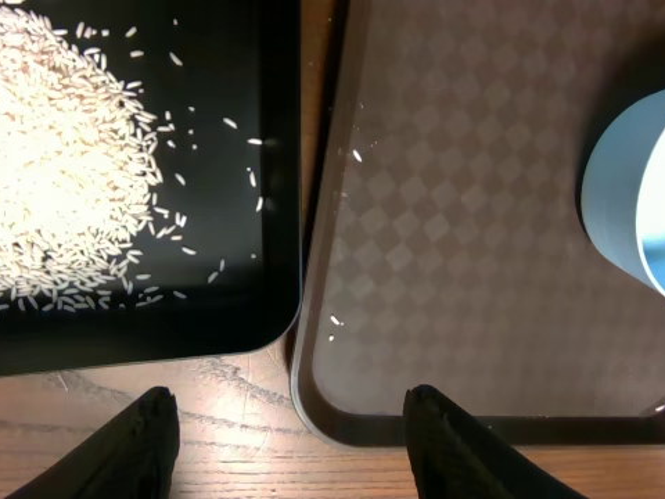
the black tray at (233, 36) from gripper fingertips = 16 centimetres.
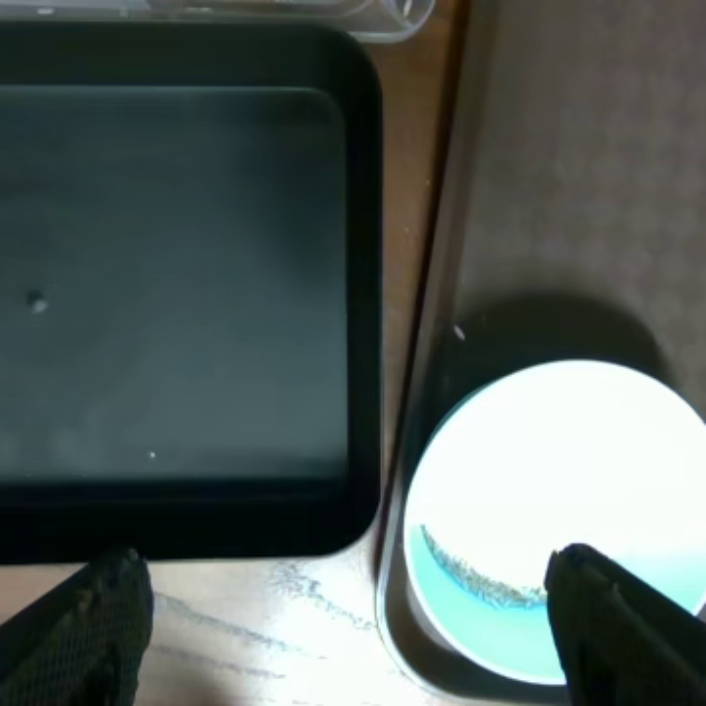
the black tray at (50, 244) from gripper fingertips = 21 centimetres.
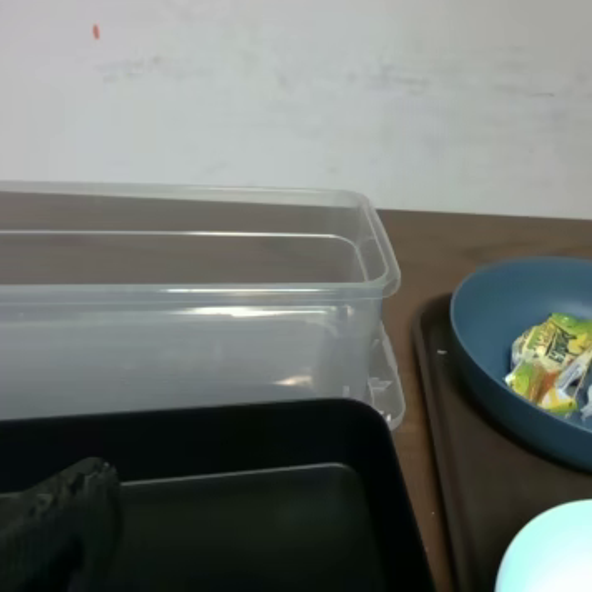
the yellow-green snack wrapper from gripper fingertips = 32 centimetres.
